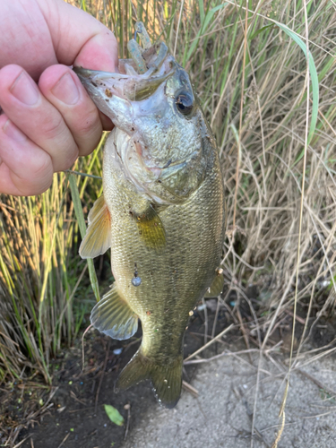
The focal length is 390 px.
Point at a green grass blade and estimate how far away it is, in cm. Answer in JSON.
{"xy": [82, 232], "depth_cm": 25.9}
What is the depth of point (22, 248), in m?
0.345
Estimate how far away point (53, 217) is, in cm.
33.9
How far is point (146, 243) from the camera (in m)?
0.241
